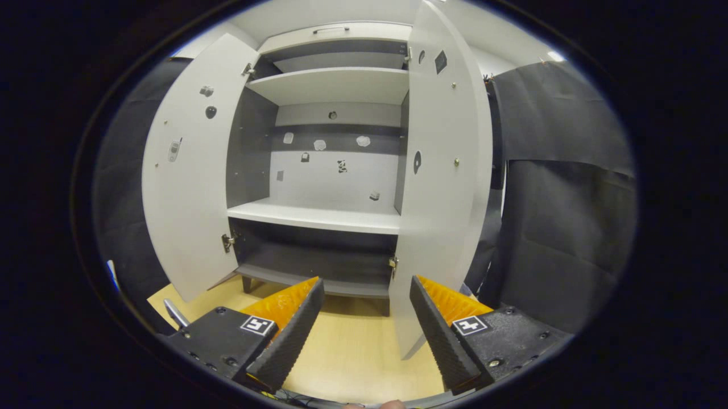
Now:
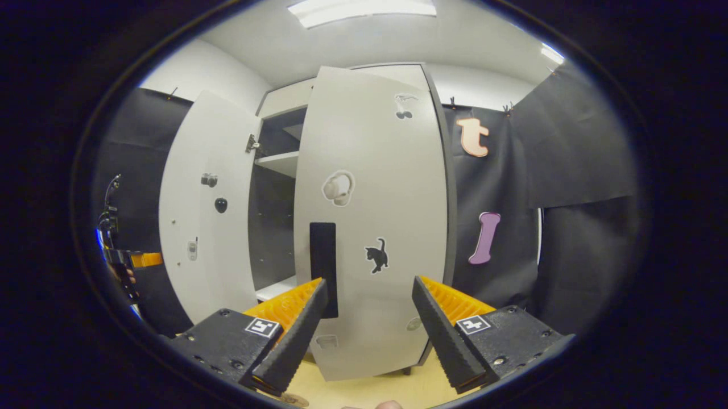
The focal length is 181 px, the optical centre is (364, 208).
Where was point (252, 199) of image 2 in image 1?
[237, 114]
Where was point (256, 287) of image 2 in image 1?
[228, 204]
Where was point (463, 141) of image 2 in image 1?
hidden
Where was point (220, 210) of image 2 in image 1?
[209, 116]
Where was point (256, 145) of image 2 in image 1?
[251, 71]
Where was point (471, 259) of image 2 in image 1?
hidden
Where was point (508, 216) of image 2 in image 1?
hidden
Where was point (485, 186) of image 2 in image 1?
hidden
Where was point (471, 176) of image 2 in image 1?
hidden
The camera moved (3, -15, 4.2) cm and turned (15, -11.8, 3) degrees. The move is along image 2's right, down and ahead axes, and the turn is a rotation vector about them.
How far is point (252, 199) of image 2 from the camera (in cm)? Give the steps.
Same point in image 1: (237, 114)
Lens distortion: too large to triangulate
Depth by eye: about 45.2 cm
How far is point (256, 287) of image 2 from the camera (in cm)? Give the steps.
Same point in image 1: (228, 204)
Lens distortion: too large to triangulate
Depth by eye: about 42.4 cm
